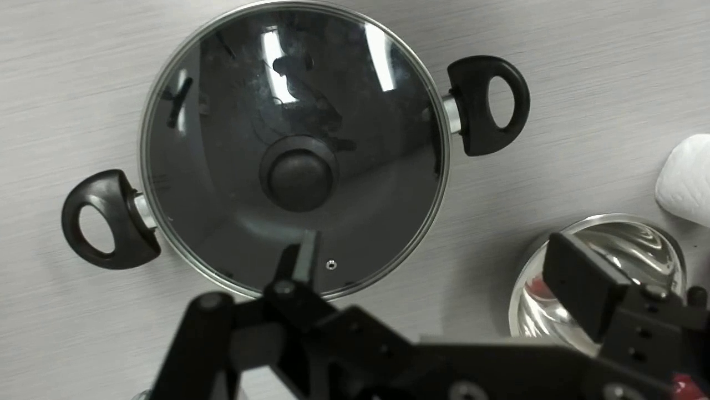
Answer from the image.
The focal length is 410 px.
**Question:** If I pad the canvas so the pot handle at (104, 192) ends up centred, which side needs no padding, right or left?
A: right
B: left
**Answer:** A

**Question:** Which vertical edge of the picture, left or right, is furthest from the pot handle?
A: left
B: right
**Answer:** B

